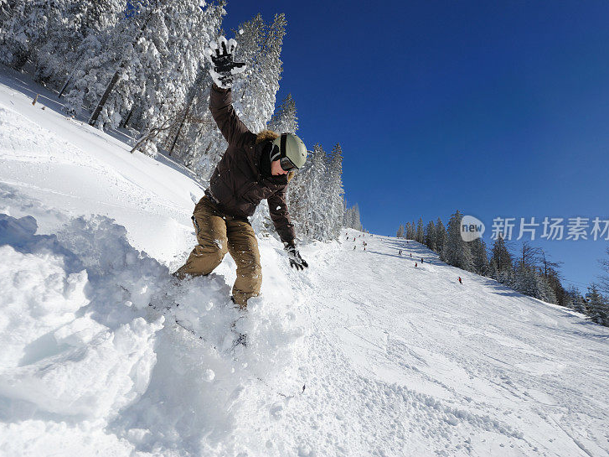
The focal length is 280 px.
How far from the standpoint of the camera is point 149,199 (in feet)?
25.2

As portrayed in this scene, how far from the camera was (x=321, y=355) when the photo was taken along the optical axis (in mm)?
4785

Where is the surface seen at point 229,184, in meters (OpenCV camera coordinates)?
(-0.86, -0.50, 3.23)

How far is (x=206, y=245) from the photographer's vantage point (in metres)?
2.92

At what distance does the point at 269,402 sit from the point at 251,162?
8.43 ft

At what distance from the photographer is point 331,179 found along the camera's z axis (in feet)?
129

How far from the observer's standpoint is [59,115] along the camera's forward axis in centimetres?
1880

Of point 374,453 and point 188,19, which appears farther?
point 188,19

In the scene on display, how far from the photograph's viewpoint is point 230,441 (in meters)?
2.21

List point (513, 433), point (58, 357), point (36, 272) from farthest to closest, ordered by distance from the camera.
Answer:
point (513, 433), point (36, 272), point (58, 357)

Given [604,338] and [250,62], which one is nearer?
[604,338]

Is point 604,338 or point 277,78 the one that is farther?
point 277,78

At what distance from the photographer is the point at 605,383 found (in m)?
7.25

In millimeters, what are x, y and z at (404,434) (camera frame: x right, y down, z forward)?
(1192, 2459, 3309)

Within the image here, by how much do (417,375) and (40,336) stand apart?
5.43 meters

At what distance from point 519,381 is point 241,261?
689 centimetres

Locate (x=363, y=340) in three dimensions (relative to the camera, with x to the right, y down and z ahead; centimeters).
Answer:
(137, 255, 637)

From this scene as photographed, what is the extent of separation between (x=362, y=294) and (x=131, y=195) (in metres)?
9.43

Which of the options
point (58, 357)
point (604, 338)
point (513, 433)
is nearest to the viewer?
point (58, 357)

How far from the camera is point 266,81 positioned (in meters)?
21.7

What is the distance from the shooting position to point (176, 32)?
67.2 ft

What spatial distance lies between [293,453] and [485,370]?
19.3ft

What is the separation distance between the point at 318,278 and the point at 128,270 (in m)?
10.8
